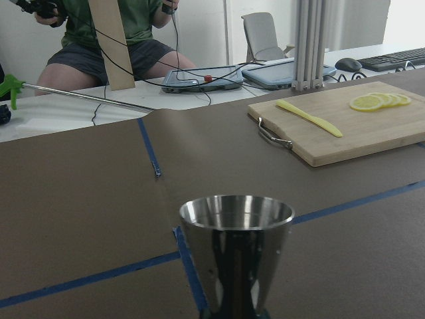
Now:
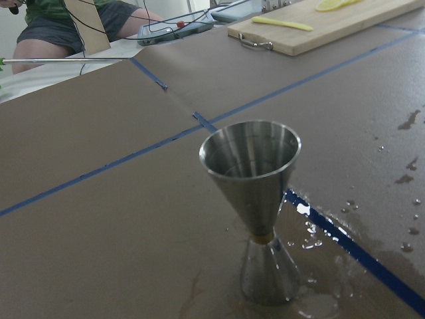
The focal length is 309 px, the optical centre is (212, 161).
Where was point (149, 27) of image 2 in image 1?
[177, 74]
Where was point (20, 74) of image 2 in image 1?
[42, 97]
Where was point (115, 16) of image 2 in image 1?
[147, 55]
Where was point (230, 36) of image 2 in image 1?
[249, 116]
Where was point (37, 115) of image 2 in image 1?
[14, 175]
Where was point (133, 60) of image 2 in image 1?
[140, 123]
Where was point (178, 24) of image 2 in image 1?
[205, 77]
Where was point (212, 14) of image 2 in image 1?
[242, 72]
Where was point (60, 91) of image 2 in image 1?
[51, 146]
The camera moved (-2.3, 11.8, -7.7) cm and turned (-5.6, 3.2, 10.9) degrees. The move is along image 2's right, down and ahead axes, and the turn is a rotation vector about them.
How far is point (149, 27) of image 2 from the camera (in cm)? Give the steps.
Same point in image 1: (177, 74)
Lens distortion: small
Corrected for the turn = (177, 74) rotated by (5.6, -3.2, -10.9) degrees = (139, 50)
Shift in y = 50 − 27 = 23 px
Pixels from centre = 50 − 161 = -111 px
Depth = (focal length × move down − pixels from centre × move ahead) / shift = (309 × 11.8 − (-111) × (-7.7)) / 23 = (3646.2 − 854.7) / 23 = 2791.5 / 23 = 121.4 cm
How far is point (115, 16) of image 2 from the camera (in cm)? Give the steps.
Same point in image 1: (147, 55)
Lens distortion: small
Corrected for the turn = (147, 55) rotated by (5.6, -3.2, -10.9) degrees = (103, 35)
Shift in y = 35 − 16 = 19 px
Pixels from centre = 35 − 161 = -126 px
Depth = (focal length × move down − pixels from centre × move ahead) / shift = (309 × 11.8 − (-126) × (-7.7)) / 19 = (3646.2 − 970.2) / 19 = 2676 / 19 = 140.8 cm
